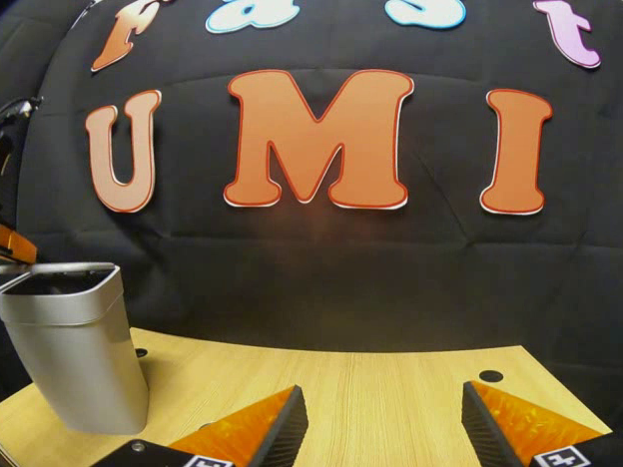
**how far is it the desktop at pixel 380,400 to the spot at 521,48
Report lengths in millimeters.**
869 mm.

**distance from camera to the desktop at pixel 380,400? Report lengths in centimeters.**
49.9 cm.

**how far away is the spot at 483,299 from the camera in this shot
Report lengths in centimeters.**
58.8 cm.

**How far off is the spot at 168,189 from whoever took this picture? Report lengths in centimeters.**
64.4 cm.

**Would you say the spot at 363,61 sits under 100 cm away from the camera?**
Yes.

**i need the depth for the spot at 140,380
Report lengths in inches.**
18.1 in.

